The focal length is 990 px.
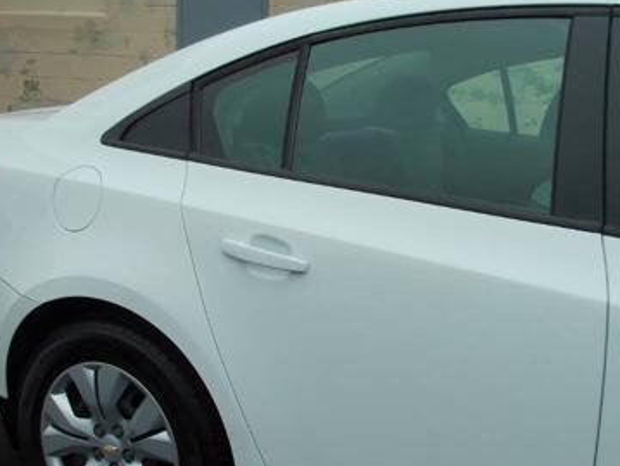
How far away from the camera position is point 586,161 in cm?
214

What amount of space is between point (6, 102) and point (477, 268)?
930 centimetres

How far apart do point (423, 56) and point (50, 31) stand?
8452mm

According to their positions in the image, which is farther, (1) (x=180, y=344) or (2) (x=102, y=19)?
(2) (x=102, y=19)

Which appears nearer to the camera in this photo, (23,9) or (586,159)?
(586,159)

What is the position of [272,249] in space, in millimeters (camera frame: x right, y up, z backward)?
(-91, -40, -2378)

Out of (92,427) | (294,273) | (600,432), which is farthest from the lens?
(92,427)

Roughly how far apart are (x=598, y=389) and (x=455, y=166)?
645 millimetres

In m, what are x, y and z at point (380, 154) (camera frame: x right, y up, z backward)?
(0.17, 0.19, -2.42)

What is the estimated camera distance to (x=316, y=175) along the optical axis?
8.07ft

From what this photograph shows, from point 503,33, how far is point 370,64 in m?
0.34

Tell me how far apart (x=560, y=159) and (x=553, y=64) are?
0.24 metres

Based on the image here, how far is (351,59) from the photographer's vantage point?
2.53 m

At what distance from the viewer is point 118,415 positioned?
8.86 ft

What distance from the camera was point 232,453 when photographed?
2515mm

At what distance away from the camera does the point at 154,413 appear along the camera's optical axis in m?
2.62

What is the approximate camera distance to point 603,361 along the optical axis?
6.44 ft

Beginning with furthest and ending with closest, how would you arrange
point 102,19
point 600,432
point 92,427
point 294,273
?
1. point 102,19
2. point 92,427
3. point 294,273
4. point 600,432

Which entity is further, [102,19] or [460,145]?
[102,19]

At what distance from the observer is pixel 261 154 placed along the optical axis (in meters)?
2.58

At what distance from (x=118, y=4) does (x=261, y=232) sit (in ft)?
25.8

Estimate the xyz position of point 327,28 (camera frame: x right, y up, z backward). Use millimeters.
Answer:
(45, 526, -2563)

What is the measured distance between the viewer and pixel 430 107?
243 centimetres
